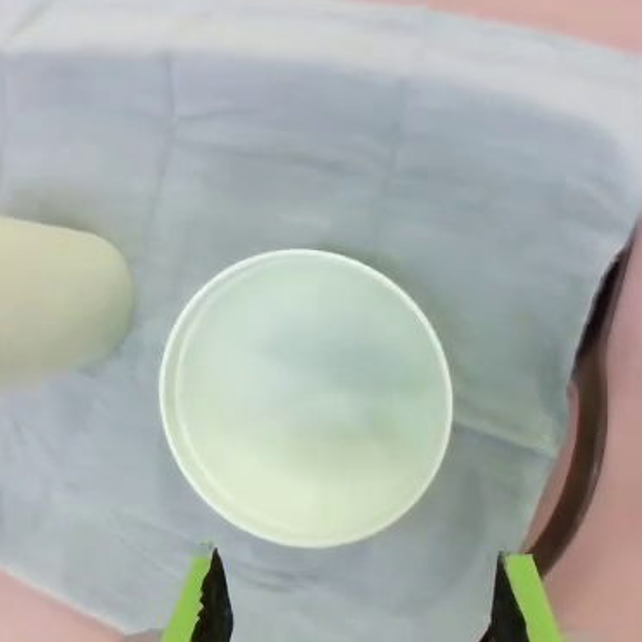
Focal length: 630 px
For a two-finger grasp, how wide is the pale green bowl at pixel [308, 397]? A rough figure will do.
12 centimetres
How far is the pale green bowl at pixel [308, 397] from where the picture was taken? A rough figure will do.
27 centimetres
